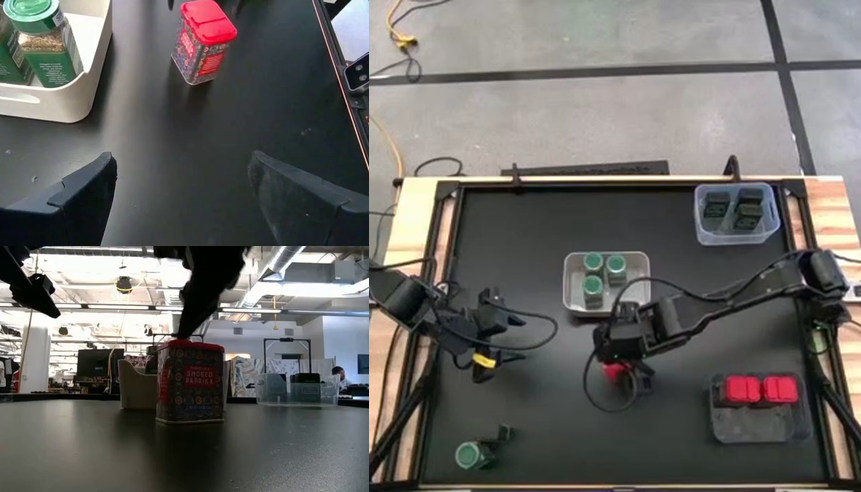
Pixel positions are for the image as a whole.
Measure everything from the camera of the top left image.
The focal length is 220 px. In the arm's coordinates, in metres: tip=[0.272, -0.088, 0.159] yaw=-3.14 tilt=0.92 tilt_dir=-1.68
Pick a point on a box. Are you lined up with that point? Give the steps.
Box: at (204, 41)
Spot straight below the gripper: (151, 217)
Offset right in the picture: about 0.043 m
Offset up in the picture: about 0.164 m
Picture right, in the arm's axes = (cos(yaw), sin(yaw)) = (cos(-3.14), sin(-3.14)) = (-1.000, -0.002)
Picture up, in the arm's axes = (-sin(yaw), cos(yaw)) = (0.002, -1.000)
Move = offset right * picture right + offset up * picture up = 0.043 * (-1.000, -0.002) + 0.164 * (0.002, -1.000) = (-0.043, -0.164) m
Target = tip + move = (0.272, -0.088) + (-0.043, -0.164) = (0.229, -0.252) m
Distance to move = sqrt((-0.043)^2 + (-0.164)^2) = 0.170 m
Lined up (within 0.02 m)? 0.170 >= 0.02, so no
